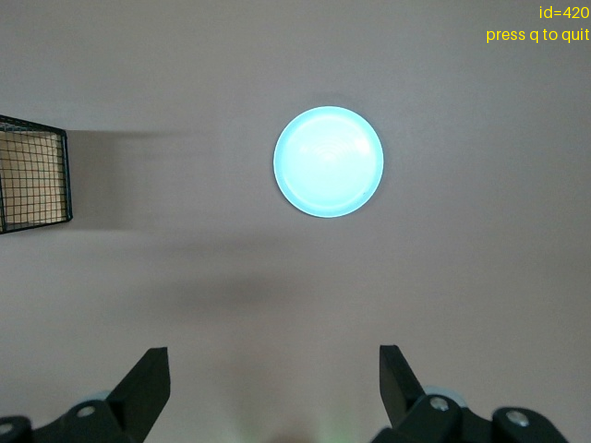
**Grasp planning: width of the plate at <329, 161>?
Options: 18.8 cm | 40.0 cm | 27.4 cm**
18.8 cm

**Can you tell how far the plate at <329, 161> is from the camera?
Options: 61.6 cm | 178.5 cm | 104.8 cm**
61.6 cm

